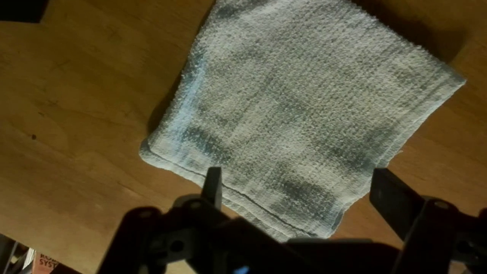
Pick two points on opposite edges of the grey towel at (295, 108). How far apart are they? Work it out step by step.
True size ≈ 19.4 cm
Opposite edges: (192, 48), (387, 163)
Size in pixels = √((387 − 192)² + (163 − 48)²) = 226 px
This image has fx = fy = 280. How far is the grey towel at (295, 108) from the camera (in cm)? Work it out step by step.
Distance from the camera = focal length × true size ÷ size in pixels = 280 × 19.4 ÷ 226 = 24.0 cm
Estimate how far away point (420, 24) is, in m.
0.218
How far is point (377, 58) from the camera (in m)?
0.220
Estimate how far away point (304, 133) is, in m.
0.246
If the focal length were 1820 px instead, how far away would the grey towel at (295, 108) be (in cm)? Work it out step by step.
Distance from the camera = focal length × true size ÷ size in pixels = 1820 × 19.4 ÷ 226 = 156.2 cm
